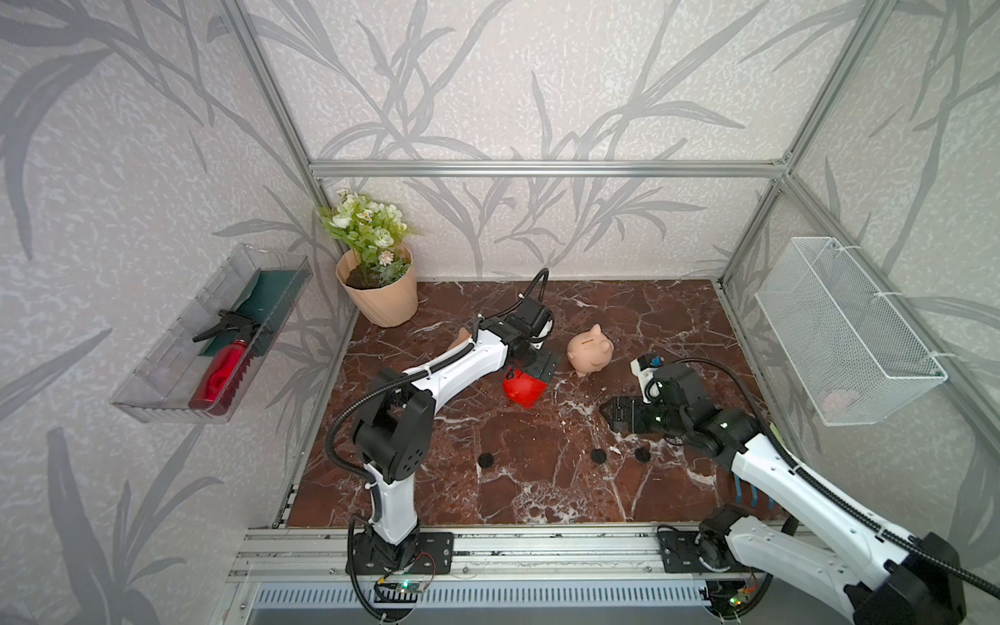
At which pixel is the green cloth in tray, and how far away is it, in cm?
(267, 299), 75.8 cm
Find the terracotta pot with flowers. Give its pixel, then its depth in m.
(379, 272), 1.011 m
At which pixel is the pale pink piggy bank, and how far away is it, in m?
(588, 352), 0.958 m
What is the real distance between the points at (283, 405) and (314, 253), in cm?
39.9
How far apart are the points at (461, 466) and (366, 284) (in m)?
0.551
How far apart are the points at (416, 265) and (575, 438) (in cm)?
72.3
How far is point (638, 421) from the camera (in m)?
0.703
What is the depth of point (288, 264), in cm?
89.3
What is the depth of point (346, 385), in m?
0.994
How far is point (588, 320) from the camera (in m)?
1.131
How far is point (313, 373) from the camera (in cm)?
101.8
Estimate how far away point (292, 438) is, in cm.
92.9
